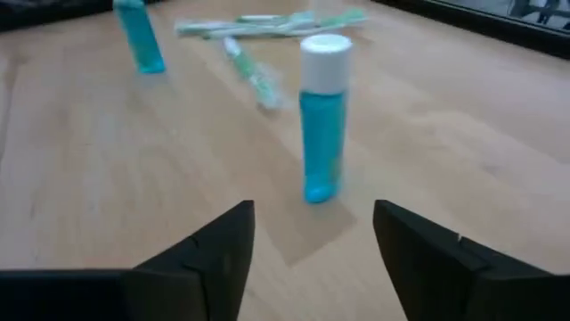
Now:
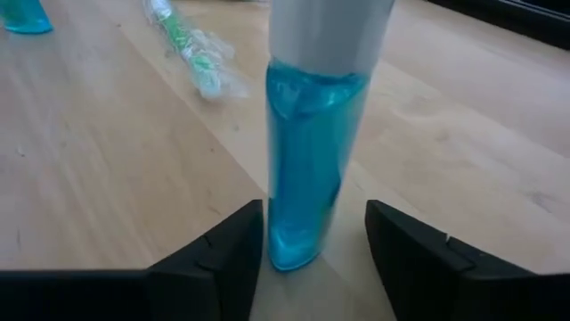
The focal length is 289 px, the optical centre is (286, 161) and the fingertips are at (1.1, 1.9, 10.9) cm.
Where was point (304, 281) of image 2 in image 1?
[324, 210]
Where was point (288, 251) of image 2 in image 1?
[313, 191]
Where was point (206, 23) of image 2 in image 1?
[263, 56]
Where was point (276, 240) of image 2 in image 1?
[307, 186]
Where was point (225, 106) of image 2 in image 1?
[279, 113]
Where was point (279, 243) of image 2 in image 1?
[308, 188]
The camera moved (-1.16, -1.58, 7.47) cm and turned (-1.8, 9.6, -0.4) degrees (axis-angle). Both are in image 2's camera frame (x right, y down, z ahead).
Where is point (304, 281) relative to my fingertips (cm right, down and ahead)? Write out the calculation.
Same point in image 1: (324, 210)
Lens distortion: small
With the camera's turn undone = (324, 210) rotated by (1.8, -9.6, 0.4) degrees = (275, 200)
Shift in y = 200 - 281 = -81 px
Pixels from centre = 200 - 161 = 39 px
Depth = (focal length * move down - pixels from centre * move ahead) / shift = (289 * (-1.58) - 39 * 7.47) / (-81) = (-456.62 - 291.33) / (-81) = -747.95 / (-81) = 9.2 cm
Right of the camera = (x - centre x) * depth / focal length = (304 - 286) * 9.2 / 289 = 0.6 cm
Down from the camera = (y - centre y) * depth / focal length = (281 - 161) * 9.2 / 289 = 3.8 cm
Offset = (right, down, depth) - fingertips = (0.6, 3.8, 9.2) - (1.1, 1.9, 10.9) = (-0.5, 1.9, -1.7) cm
Between the fingers? maybe
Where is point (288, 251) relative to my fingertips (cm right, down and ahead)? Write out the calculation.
Same point in image 1: (313, 191)
Lens distortion: small
With the camera's turn undone = (313, 191) rotated by (1.8, -9.6, 0.4) degrees = (264, 182)
Shift in y = 182 - 251 = -69 px
Pixels from centre = 182 - 161 = 21 px
Depth = (focal length * move down - pixels from centre * move ahead) / shift = (289 * (-1.58) - 21 * 7.47) / (-69) = (-456.62 - 156.87) / (-69) = -613.49 / (-69) = 8.9 cm
Right of the camera = (x - centre x) * depth / focal length = (288 - 286) * 8.9 / 289 = 0.1 cm
Down from the camera = (y - centre y) * depth / focal length = (251 - 161) * 8.9 / 289 = 2.8 cm
Offset = (right, down, depth) - fingertips = (0.1, 2.8, 8.9) - (1.1, 1.9, 10.9) = (-1.0, 0.9, -2.0) cm
Between the fingers? yes
